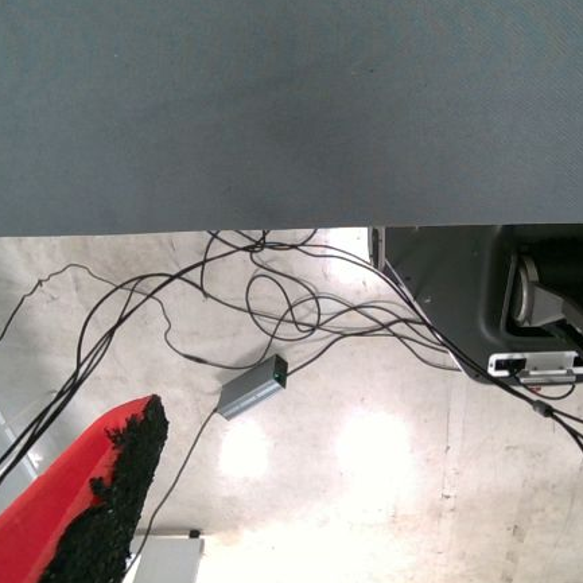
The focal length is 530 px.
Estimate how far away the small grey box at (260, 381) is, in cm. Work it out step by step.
Real size ≈ 22.1 cm
Endpoints: (217, 408), (287, 366)
Size in the image = √((287 − 217)² + (408 − 366)²) = 82 px
Distance from the camera = focal length × real size / size in the image = 530 × 22.1 / 82 = 142.8 cm
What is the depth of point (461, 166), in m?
0.209
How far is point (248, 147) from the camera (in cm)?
20.4
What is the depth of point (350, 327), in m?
1.382
